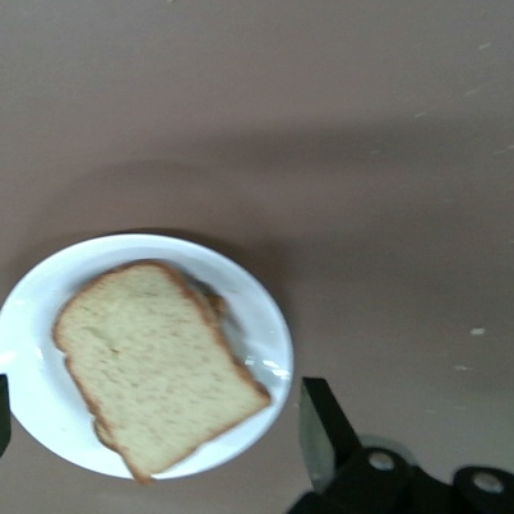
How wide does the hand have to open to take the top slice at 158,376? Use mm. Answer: Approximately 107 mm.
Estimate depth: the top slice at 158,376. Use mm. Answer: Roughly 339 mm.
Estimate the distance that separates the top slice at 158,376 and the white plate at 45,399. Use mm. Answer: I'd say 120 mm.
